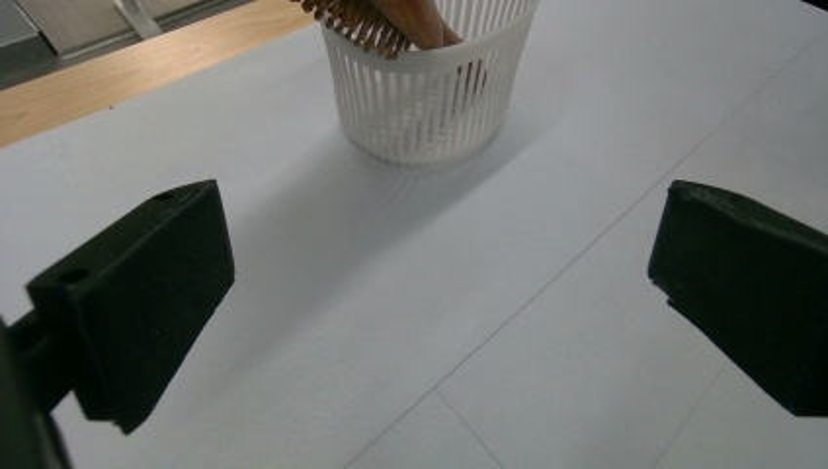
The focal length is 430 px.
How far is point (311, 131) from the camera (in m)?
0.303
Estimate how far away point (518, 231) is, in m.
0.265
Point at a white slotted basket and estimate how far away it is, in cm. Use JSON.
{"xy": [424, 102], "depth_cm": 23.6}
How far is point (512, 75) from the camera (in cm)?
27.2
